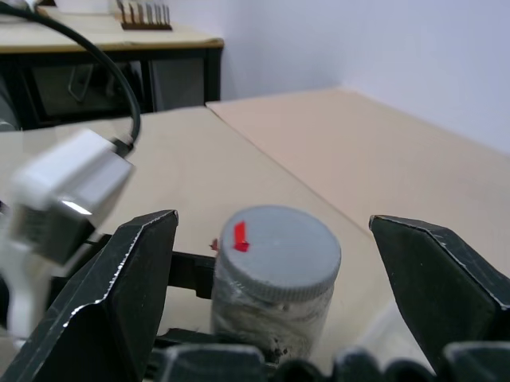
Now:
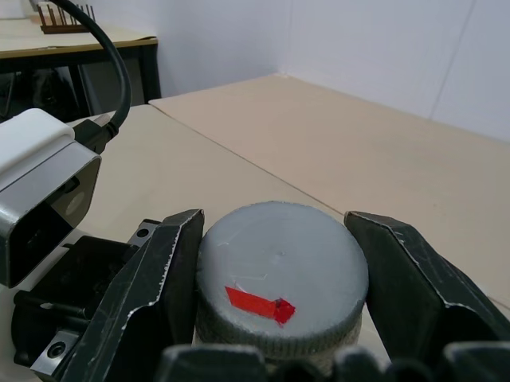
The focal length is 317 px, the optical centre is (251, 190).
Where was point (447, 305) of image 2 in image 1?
on the gripper
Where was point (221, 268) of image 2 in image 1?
moved
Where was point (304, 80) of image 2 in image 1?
[368, 97]
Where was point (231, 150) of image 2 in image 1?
[278, 166]
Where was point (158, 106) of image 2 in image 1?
[214, 109]
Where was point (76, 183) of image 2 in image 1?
moved
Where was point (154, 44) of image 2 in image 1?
[220, 47]
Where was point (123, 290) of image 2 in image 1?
on the gripper
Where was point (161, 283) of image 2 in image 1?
on the gripper
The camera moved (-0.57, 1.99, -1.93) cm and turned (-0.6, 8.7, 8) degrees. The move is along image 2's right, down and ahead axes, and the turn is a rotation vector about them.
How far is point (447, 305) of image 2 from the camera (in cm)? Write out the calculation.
Same point in image 1: it moves with the camera, so can't triangulate
Estimated depth: about 5.8 cm
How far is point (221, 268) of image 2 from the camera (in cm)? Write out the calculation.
Same point in image 1: it moved, so can't triangulate
Estimated depth: about 8.0 cm
